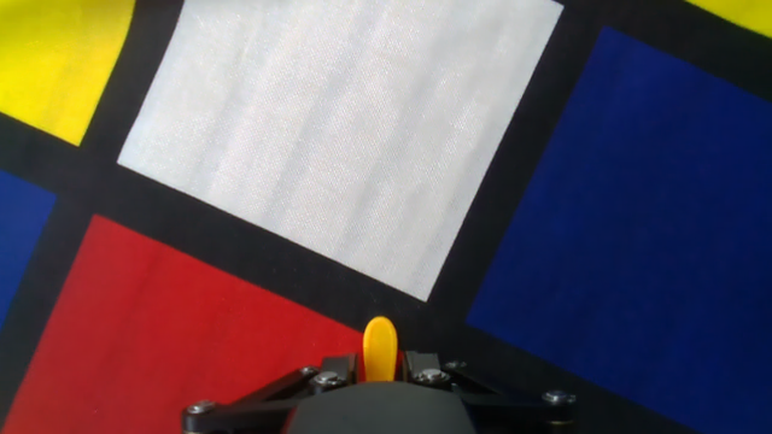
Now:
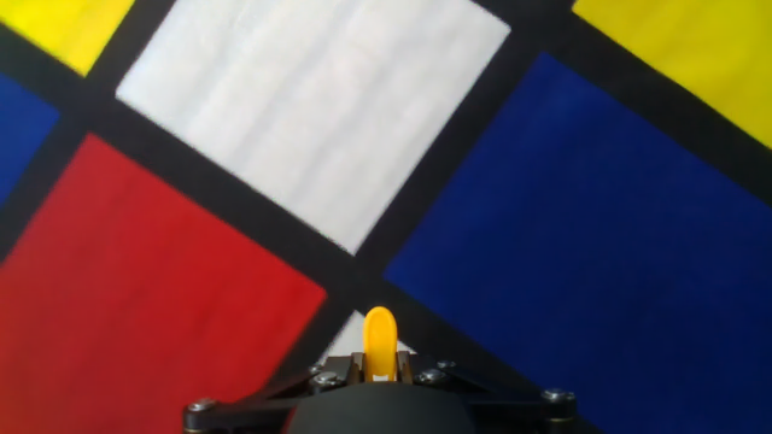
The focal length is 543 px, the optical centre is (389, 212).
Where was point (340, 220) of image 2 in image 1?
[405, 263]
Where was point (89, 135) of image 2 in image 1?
[95, 217]
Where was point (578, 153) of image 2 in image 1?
[669, 136]
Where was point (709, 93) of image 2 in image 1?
out of view
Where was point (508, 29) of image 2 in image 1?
[560, 7]
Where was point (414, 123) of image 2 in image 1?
[470, 135]
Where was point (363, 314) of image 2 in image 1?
hidden
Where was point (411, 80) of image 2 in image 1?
[459, 85]
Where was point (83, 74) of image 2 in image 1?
[76, 144]
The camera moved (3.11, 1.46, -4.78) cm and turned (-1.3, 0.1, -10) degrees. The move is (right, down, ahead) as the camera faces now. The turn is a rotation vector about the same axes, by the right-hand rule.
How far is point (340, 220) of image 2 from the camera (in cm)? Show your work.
Same point in image 1: (405, 263)
Lens distortion: small
Corrected for the turn = (405, 263) rotated by (1.3, -0.1, 10) degrees = (396, 253)
Shift in x = 396 - 340 = 56 px
Pixels from centre = 396 - 389 = 7 px
Depth = (focal length * move right - pixels from centre * move ahead) / shift = (543 * 3.11 - 7 * (-4.78)) / 56 = (1688.73 - (-33.46)) / 56 = 1722.19 / 56 = 30.8 cm
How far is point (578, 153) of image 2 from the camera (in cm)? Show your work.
Same point in image 1: (669, 136)
Lens distortion: small
Corrected for the turn = (669, 136) rotated by (1.3, -0.1, 10) degrees = (679, 173)
Shift in x = 679 - 578 = 101 px
Pixels from centre = 679 - 389 = 290 px
Depth = (focal length * move right - pixels from centre * move ahead) / shift = (543 * 3.11 - 290 * (-4.78)) / 101 = (1688.73 - (-1386.2)) / 101 = 3074.93 / 101 = 30.4 cm
